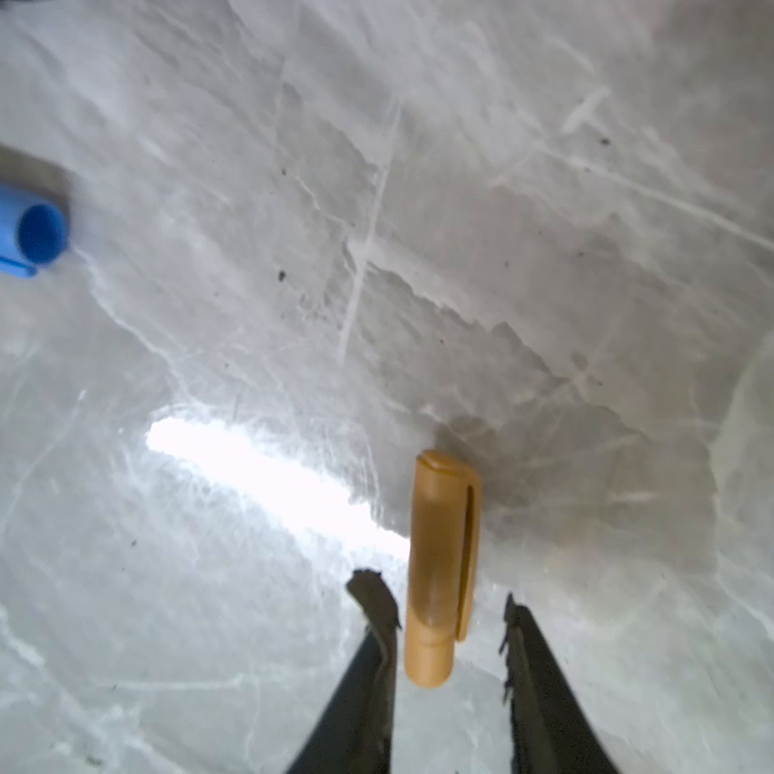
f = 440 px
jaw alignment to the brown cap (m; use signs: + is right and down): +0.000, -0.009
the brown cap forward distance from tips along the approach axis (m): 0.014
